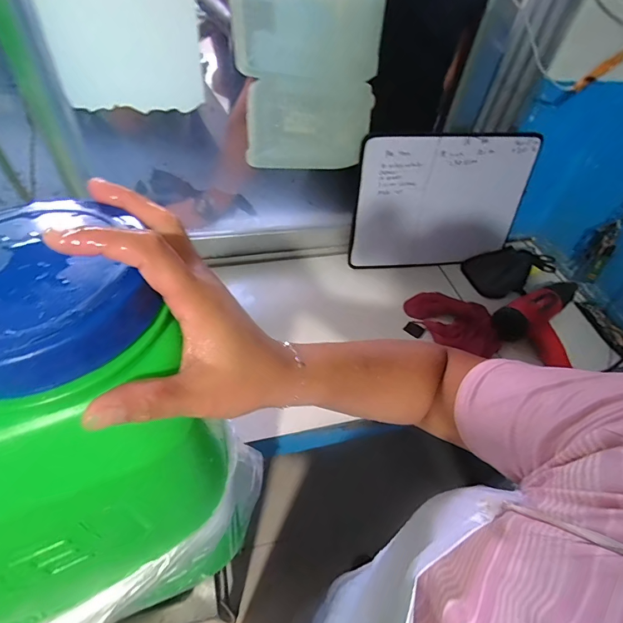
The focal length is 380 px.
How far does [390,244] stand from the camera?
0.879 meters

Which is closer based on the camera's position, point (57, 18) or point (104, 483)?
point (104, 483)

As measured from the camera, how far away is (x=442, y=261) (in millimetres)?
917

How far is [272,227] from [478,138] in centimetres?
44.9

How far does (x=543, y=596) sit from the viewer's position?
7.48 inches

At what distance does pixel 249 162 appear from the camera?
720mm

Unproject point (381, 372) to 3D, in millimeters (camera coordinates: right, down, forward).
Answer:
(59, 51, 318)

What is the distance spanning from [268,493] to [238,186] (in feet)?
3.401

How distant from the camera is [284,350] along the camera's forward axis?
25.5cm

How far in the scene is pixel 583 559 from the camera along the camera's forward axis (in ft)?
0.627

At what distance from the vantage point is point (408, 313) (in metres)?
0.817

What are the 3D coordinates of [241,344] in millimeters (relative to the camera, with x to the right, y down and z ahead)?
(-40, 19, 216)

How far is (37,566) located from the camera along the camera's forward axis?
21.4 cm

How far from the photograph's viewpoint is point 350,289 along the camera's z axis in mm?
907

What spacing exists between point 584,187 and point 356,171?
55.7 centimetres

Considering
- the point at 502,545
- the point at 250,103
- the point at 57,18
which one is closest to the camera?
the point at 502,545

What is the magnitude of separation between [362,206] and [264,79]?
31.2 cm

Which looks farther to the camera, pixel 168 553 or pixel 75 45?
pixel 75 45

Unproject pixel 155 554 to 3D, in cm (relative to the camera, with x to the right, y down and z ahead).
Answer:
(-11.8, 18.4, 28.9)

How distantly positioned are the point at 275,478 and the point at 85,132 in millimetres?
1161

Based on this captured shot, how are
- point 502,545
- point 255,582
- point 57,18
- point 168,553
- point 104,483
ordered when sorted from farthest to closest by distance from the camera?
point 255,582, point 57,18, point 168,553, point 502,545, point 104,483

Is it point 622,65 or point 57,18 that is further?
point 622,65

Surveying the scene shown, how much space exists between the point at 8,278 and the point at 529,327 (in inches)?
32.03
